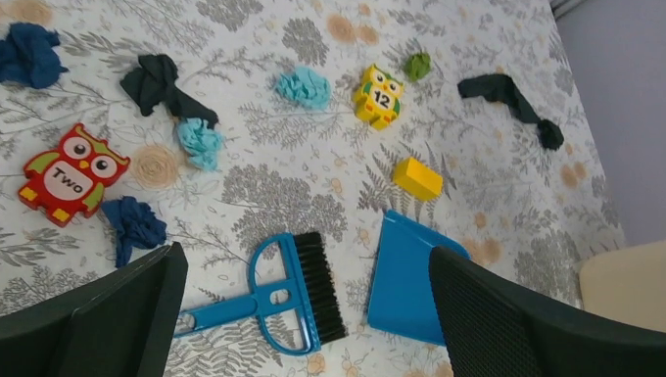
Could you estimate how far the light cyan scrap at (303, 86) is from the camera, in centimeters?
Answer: It's 43.5 centimeters away.
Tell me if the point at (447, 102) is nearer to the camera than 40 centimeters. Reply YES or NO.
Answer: NO
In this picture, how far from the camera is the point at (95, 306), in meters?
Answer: I'd say 0.086 meters.
